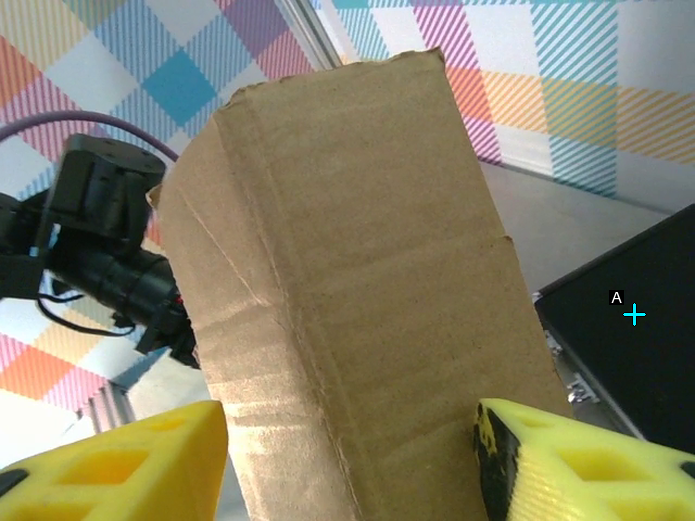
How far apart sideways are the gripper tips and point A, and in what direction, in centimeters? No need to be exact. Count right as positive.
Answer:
+27
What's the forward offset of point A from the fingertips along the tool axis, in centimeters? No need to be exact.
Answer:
27
